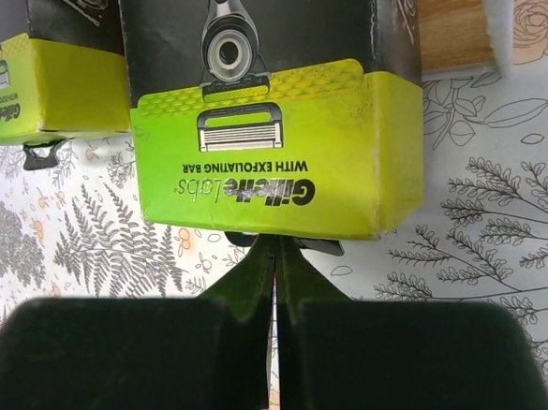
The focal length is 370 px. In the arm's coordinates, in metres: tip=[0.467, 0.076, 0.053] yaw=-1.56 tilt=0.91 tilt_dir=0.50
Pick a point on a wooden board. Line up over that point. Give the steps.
Wooden board: at (454, 40)
Where the gripper would land: (316, 221)
Error right in the image ~ 0.061 m
Error up in the image ~ 0.073 m
Image right, in the arm's axes = (cos(yaw), sin(yaw)) = (cos(-1.56), sin(-1.56)) = (0.011, -1.000)
Image up, in the arm's axes = (-sin(yaw), cos(yaw)) = (1.000, 0.011)
Move = error right * image right + error up * image up = 0.061 * (0.011, -1.000) + 0.073 * (1.000, 0.011) = (0.074, -0.060) m
New position = tip + move = (0.467, 0.076) + (0.074, -0.060) = (0.541, 0.016) m
Distance to move = sqrt(0.074**2 + (-0.060)**2) = 0.095 m
Already lined up (within 0.02 m)? 0.095 >= 0.02, so no
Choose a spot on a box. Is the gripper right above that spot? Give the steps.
Box: at (275, 70)
Where the gripper would land: (316, 221)
Error right in the image ~ 0.019 m, after correcting for the viewing angle (in raw pixels, the point is left of the landing spot)
Error up in the image ~ 0.058 m
Image right, in the arm's axes = (cos(yaw), sin(yaw)) = (cos(-1.56), sin(-1.56)) = (0.011, -1.000)
Image up, in the arm's axes = (-sin(yaw), cos(yaw)) = (1.000, 0.011)
Move = error right * image right + error up * image up = 0.019 * (0.011, -1.000) + 0.058 * (1.000, 0.011) = (0.058, -0.018) m
New position = tip + move = (0.467, 0.076) + (0.058, -0.018) = (0.525, 0.058) m
Distance to move = sqrt(0.058**2 + (-0.018)**2) = 0.061 m
Lined up (within 0.02 m)? 0.061 >= 0.02, so no
